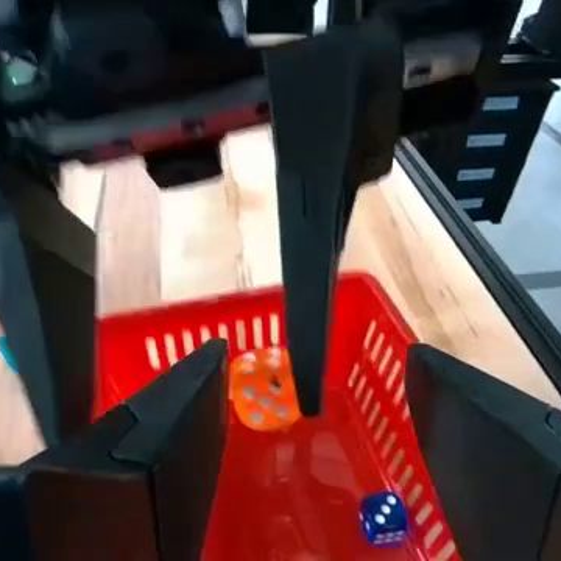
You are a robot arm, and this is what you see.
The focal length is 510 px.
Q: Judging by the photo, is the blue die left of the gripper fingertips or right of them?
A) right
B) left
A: A
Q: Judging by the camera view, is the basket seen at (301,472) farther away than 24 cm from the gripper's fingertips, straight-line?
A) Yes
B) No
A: B
